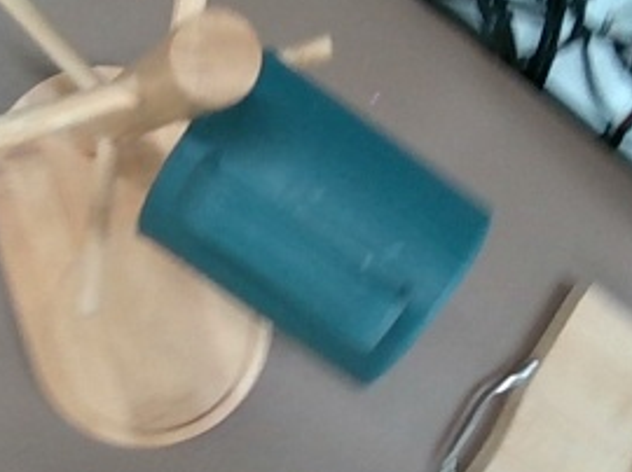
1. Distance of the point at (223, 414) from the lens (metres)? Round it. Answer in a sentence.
The range from the camera to the point at (223, 414) is 0.53 metres.
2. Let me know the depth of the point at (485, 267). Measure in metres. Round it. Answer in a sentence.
From where the picture was taken, the point at (485, 267) is about 0.59 metres away.
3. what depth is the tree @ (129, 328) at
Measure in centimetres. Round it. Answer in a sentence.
The range from the camera to the tree @ (129, 328) is 50 centimetres.
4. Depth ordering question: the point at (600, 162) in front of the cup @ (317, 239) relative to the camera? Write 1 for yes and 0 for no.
0
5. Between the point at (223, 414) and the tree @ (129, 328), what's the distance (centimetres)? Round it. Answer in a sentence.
The Euclidean distance from the point at (223, 414) to the tree @ (129, 328) measures 8 centimetres.
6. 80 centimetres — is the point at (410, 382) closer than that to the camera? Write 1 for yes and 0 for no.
1
